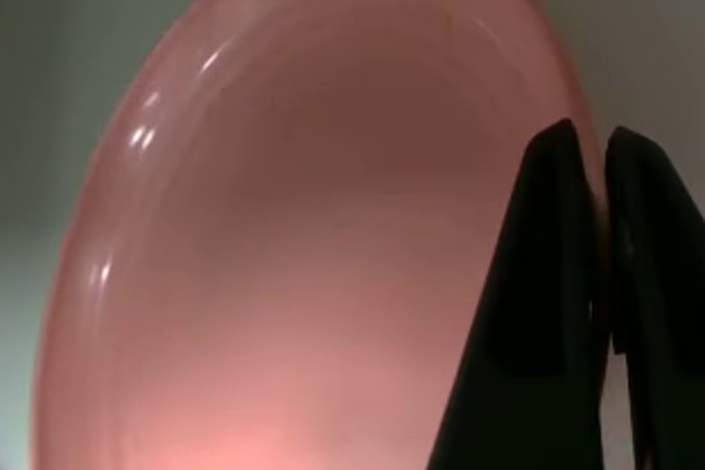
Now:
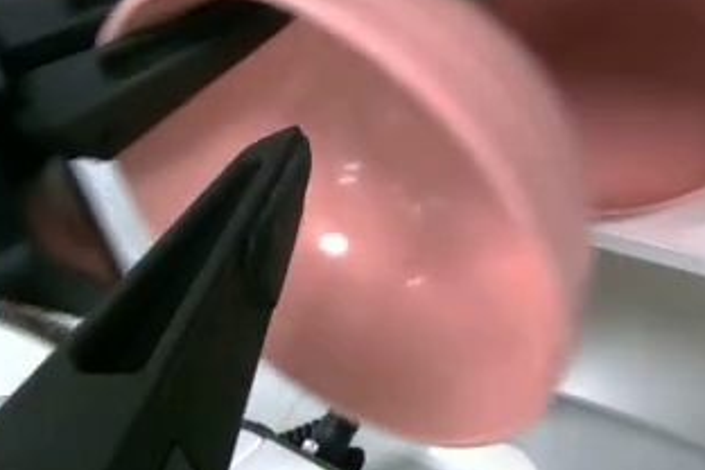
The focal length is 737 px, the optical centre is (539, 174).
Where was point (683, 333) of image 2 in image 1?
out of view
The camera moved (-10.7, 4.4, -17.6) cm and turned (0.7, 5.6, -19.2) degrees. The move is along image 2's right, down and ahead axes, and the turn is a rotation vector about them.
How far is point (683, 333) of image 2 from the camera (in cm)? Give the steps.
In image 1: out of view, so can't triangulate
Estimated depth ≈ 56.9 cm
